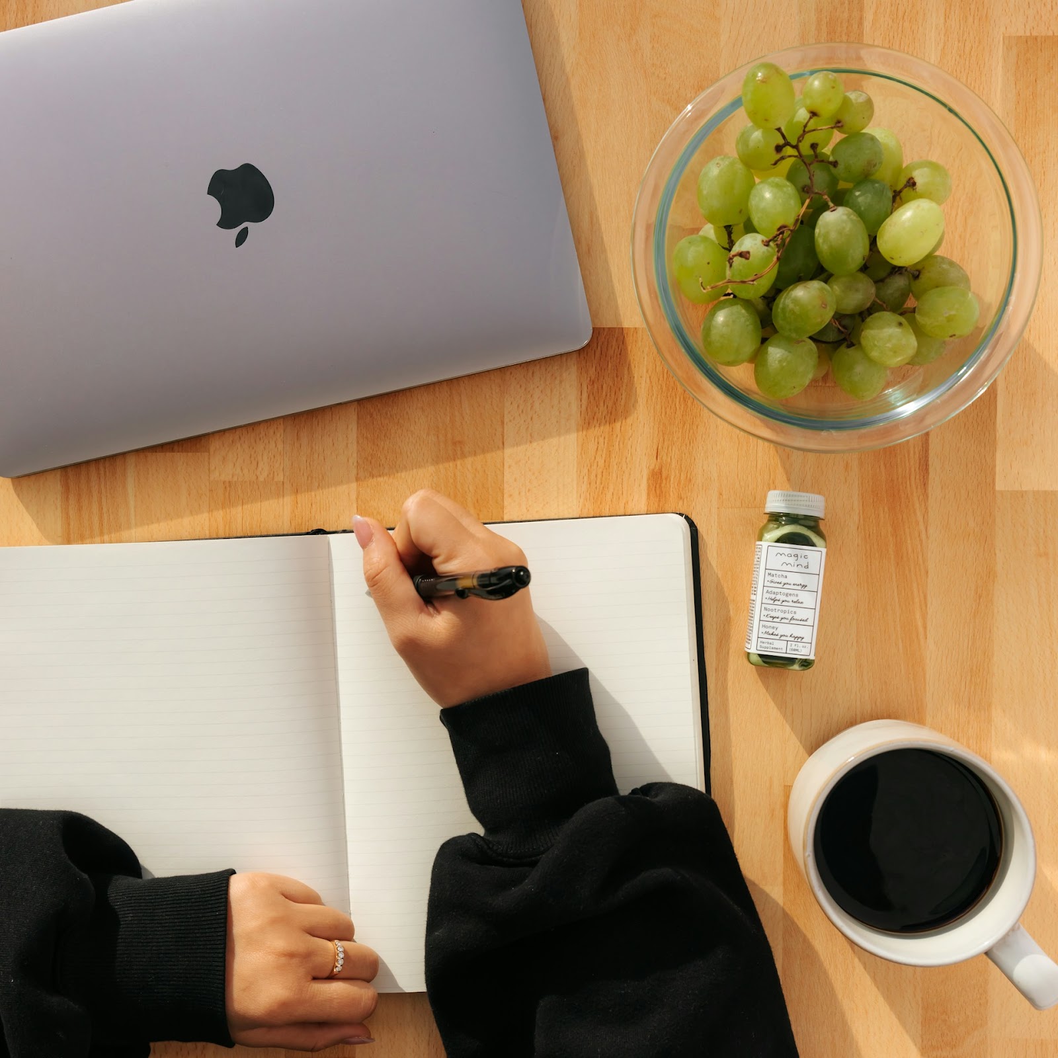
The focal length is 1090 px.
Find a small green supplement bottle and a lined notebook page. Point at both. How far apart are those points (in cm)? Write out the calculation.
Small green supplement bottle: pixel (786, 583), depth ≈ 57.9 cm
Lined notebook page: pixel (576, 633), depth ≈ 60.4 cm
Offset across the image ≈ 11.4 cm
Depth offset = 60.4 - 57.9 = 2.5 cm
Straight-line distance = √(offset across the image² + depth offset²) = √(11.4² + 2.5²) = 11.7 cm
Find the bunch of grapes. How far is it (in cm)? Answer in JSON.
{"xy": [821, 243], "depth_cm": 47.9}
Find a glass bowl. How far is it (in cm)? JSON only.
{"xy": [968, 241], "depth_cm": 54.7}
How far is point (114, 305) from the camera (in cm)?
56.7
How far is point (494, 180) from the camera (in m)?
0.569
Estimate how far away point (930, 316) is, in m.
0.495
